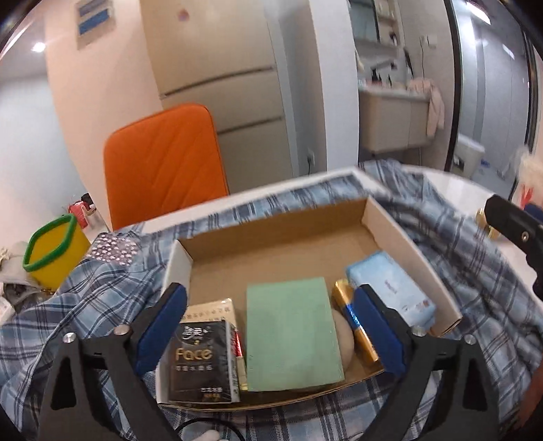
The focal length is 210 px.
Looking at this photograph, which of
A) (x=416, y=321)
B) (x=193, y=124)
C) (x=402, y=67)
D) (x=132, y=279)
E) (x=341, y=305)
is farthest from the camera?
(x=402, y=67)

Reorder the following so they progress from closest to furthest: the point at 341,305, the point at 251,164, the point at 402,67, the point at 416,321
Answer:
the point at 416,321 → the point at 341,305 → the point at 251,164 → the point at 402,67

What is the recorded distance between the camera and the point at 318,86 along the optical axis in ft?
3.142

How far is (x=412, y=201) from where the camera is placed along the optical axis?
241mm

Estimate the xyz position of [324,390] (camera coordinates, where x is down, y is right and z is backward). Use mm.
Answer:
(128, 41, -119)

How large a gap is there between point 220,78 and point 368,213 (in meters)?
0.816

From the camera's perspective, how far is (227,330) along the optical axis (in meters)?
0.136

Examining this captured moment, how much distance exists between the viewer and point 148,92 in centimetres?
100.2

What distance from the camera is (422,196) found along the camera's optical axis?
27.6 centimetres

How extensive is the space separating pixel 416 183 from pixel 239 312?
0.334m

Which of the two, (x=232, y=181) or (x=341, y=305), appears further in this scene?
(x=232, y=181)

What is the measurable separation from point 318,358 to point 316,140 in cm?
126.1

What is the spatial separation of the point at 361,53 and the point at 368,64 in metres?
0.106

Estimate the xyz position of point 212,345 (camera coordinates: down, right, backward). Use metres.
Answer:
(0.086, -0.040, -0.125)

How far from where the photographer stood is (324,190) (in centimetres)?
34.6

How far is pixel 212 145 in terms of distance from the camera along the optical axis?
35.9cm

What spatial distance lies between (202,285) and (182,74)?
84.8cm

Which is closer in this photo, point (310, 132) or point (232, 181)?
point (232, 181)

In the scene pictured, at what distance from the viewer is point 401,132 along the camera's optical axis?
3.895 ft

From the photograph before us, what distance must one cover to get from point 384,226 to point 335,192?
13.4cm

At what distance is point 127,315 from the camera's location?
7.04 inches

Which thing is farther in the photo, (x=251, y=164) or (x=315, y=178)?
(x=251, y=164)

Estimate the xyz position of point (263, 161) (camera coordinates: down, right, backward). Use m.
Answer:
(-0.286, -0.037, -1.001)
